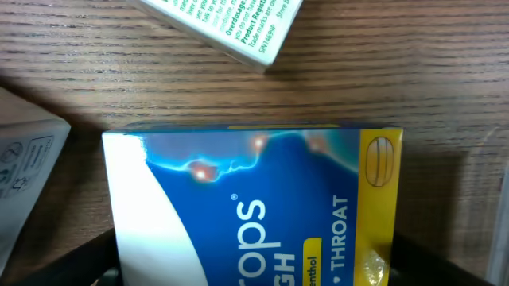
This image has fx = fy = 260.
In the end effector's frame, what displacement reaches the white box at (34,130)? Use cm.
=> left: 6.2, then up: 4.3, then back: 0.4
